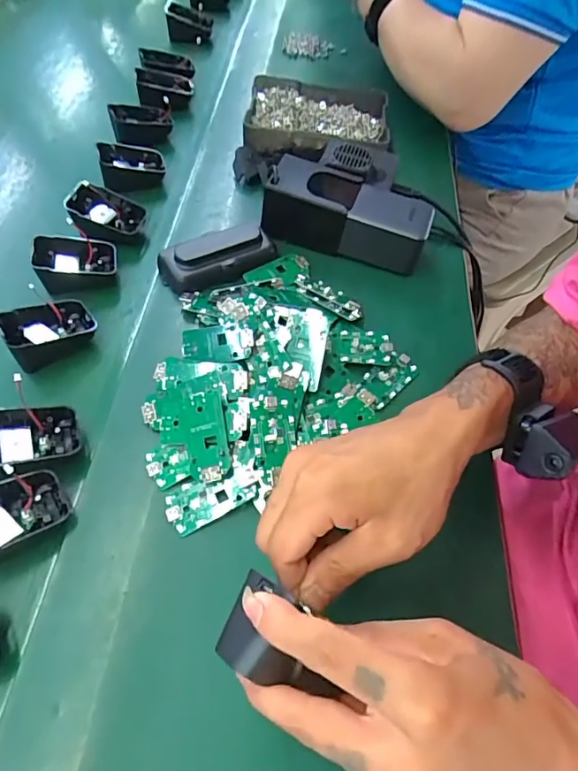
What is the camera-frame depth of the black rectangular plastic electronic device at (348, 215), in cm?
47.9
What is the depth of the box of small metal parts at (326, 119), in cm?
56.9
